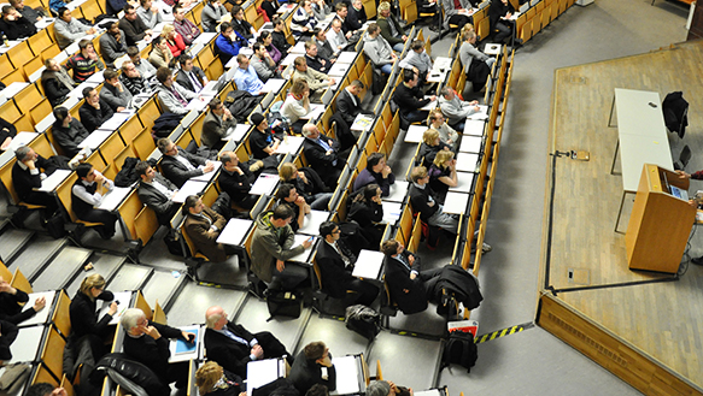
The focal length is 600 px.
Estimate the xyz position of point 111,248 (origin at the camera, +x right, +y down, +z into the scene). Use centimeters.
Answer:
(-255, 54, 649)

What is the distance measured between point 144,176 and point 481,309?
370 cm

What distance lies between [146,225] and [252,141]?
154cm

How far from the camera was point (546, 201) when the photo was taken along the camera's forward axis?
720 cm

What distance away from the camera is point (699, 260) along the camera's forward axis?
6.13m

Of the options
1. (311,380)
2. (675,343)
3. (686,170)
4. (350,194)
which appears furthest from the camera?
(686,170)

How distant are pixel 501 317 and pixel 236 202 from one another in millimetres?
3070

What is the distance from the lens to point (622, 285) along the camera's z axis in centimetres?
601

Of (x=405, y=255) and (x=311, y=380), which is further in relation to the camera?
(x=405, y=255)

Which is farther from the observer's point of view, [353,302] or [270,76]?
[270,76]

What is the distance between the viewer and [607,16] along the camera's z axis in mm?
12156

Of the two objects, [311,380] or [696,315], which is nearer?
[311,380]

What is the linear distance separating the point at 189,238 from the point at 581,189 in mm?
4664

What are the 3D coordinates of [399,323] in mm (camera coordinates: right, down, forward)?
(476, 1229, 5876)

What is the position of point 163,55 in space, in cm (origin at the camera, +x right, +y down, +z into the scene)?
(-264, -200, 846)

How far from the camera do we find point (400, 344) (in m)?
5.68

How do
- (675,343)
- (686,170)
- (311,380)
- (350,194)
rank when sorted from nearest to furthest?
(311,380)
(675,343)
(350,194)
(686,170)

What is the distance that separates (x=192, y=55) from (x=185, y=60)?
712 millimetres

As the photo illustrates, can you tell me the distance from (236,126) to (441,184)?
264 cm

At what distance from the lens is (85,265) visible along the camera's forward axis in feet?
20.7

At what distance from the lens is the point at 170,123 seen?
740cm

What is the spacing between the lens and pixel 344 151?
808 cm

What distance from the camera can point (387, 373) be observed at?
215 inches
